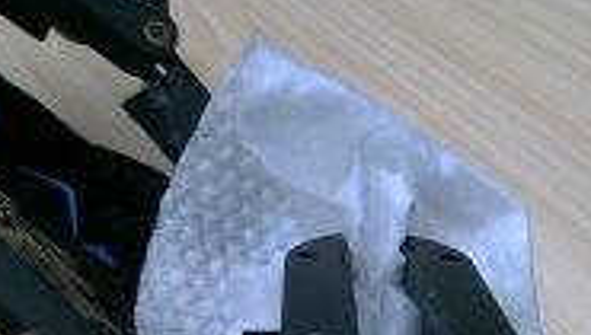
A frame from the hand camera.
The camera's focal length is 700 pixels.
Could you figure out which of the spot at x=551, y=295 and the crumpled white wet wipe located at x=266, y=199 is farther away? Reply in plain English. The spot at x=551, y=295 sits farther back.
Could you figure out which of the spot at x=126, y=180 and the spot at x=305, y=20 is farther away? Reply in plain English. The spot at x=305, y=20 sits farther back.
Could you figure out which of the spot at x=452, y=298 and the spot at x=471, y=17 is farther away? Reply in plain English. The spot at x=471, y=17 sits farther back.
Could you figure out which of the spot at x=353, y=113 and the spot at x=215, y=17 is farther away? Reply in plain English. The spot at x=215, y=17 sits farther back.
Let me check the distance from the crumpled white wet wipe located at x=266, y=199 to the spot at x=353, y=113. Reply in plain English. ~2.2 cm
